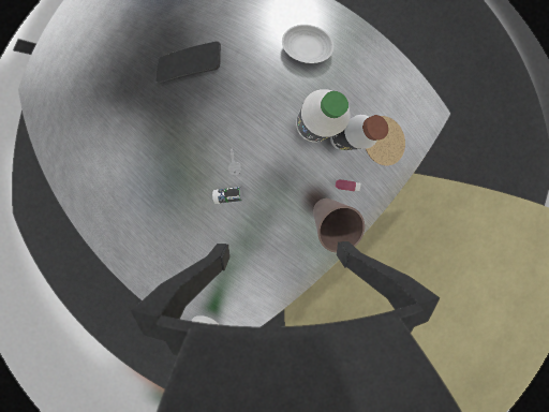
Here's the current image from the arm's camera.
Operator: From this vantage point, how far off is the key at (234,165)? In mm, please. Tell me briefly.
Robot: The key at (234,165) sits 339 mm from the camera.
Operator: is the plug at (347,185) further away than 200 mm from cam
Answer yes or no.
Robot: yes
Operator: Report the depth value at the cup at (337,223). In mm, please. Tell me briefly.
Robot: The camera is separated from the cup at (337,223) by 337 mm.
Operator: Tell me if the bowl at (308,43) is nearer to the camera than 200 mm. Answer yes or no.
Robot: no
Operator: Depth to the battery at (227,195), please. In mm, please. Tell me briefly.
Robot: The estimated depth of the battery at (227,195) from the camera is 329 mm.
